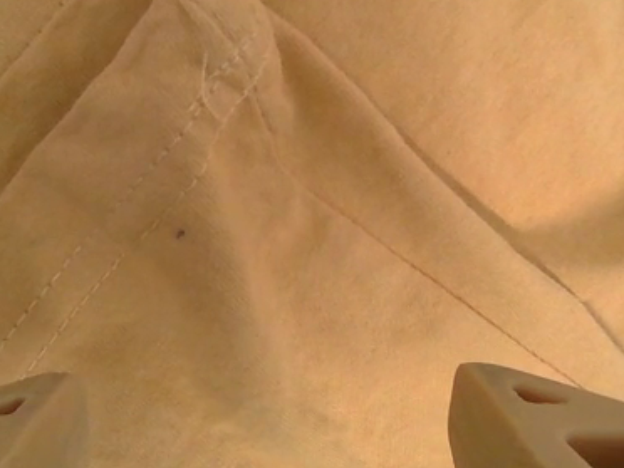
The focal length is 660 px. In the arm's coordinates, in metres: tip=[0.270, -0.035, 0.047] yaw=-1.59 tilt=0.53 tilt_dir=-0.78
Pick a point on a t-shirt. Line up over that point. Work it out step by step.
T-shirt: pixel (433, 12)
Where the gripper would land: (199, 325)
Error right in the image ~ 0.050 m
Error up in the image ~ 0.061 m
Image right, in the arm's axes = (cos(yaw), sin(yaw)) = (cos(-1.59), sin(-1.59)) = (-0.019, -1.000)
Image up, in the arm's axes = (-sin(yaw), cos(yaw)) = (1.000, -0.019)
Move = error right * image right + error up * image up = 0.050 * (-0.019, -1.000) + 0.061 * (1.000, -0.019) = (0.060, -0.051) m
Goal = tip + move = (0.270, -0.035) + (0.060, -0.051) = (0.330, -0.086) m
Length of the move = sqrt(0.060**2 + (-0.051)**2) = 0.079 m
Lined up before moving (within 0.02 m)? 0.079 >= 0.02, so no
